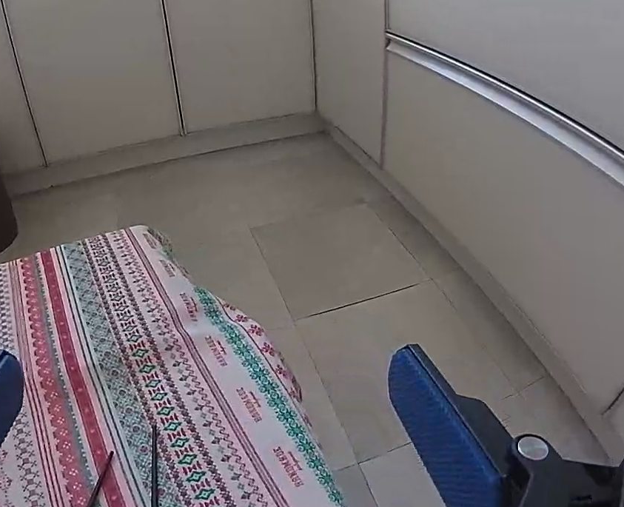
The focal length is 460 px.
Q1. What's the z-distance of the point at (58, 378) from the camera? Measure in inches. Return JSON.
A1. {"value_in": 15.0}

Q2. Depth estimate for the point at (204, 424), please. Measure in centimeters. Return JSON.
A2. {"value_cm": 36.8}

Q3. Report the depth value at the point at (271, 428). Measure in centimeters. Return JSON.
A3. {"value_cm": 36.9}

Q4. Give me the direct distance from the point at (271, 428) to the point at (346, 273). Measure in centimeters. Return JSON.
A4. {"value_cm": 57.3}

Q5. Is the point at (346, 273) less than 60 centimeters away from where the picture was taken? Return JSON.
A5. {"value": false}

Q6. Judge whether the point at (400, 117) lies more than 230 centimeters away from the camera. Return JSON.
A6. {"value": false}

